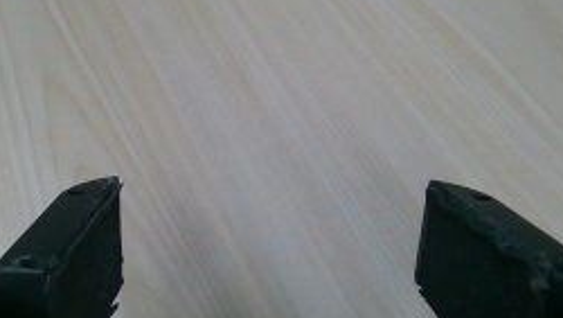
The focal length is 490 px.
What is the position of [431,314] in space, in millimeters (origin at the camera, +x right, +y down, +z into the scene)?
(44, 46, 150)

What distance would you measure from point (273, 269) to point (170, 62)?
0.292ft

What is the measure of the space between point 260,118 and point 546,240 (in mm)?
113

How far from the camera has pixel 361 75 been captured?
7.58 inches

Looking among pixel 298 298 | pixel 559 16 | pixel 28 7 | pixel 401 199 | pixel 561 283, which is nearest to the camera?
pixel 561 283

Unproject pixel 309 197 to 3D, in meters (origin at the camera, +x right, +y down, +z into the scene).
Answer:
(0.009, 0.013, 0.165)

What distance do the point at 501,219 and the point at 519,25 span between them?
15.5 centimetres

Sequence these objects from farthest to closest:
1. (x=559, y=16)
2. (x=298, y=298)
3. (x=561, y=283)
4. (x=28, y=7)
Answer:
(x=559, y=16) > (x=28, y=7) > (x=298, y=298) > (x=561, y=283)

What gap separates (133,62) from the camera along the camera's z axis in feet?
0.60

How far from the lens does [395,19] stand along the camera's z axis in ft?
0.69

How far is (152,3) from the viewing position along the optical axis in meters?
0.20

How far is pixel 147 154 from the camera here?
0.542 feet

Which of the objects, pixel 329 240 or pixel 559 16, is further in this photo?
pixel 559 16

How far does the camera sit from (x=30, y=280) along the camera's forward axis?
6.3cm

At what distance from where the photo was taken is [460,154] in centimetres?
18.0

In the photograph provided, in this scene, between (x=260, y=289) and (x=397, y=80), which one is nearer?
(x=260, y=289)

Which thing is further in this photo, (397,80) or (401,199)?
(397,80)

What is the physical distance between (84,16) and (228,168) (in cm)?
9.1

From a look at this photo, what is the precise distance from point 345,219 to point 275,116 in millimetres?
45

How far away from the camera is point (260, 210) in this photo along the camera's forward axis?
0.16m

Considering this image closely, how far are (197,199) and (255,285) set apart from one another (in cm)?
3.4

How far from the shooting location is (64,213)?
80 millimetres

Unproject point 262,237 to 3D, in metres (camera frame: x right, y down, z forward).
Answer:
(-0.006, 0.025, 0.155)
